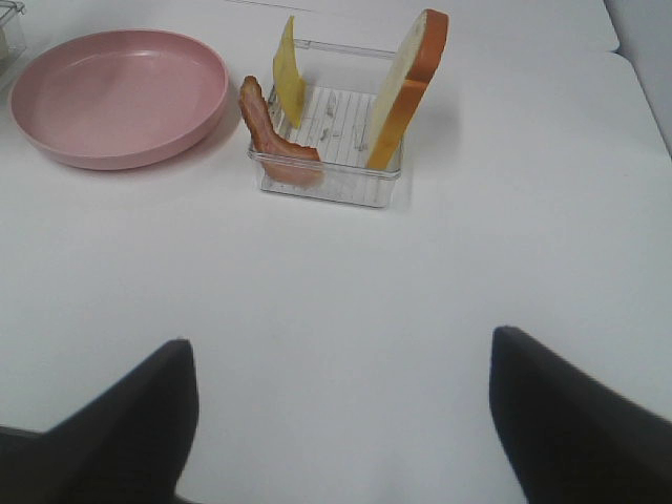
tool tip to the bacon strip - 355 mm
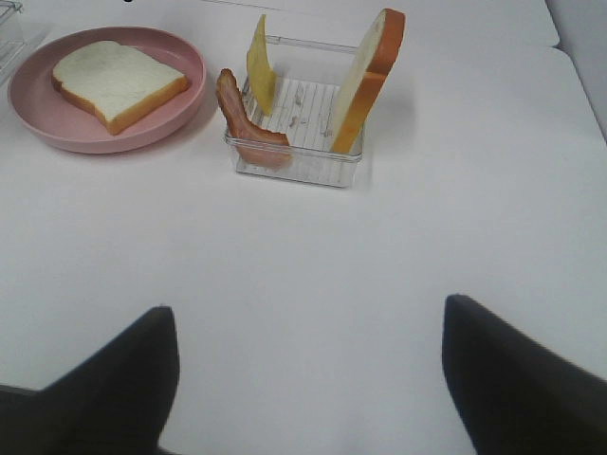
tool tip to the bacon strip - 356 mm
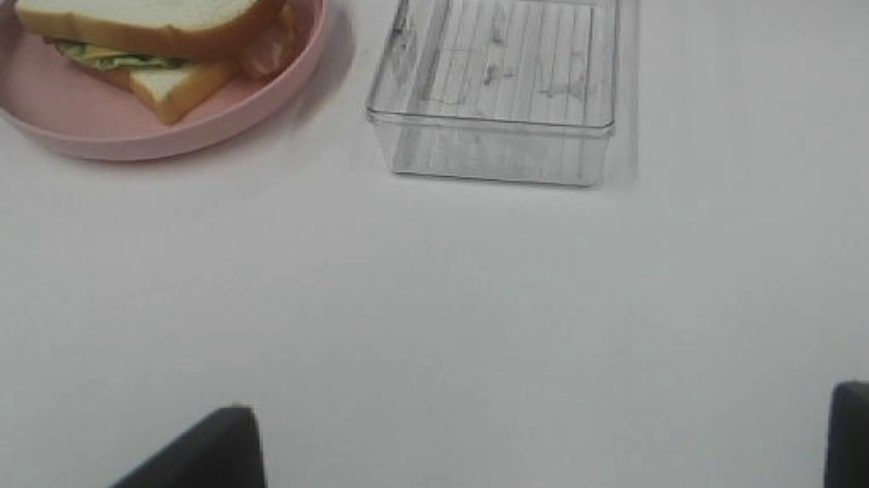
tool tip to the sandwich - 449 mm
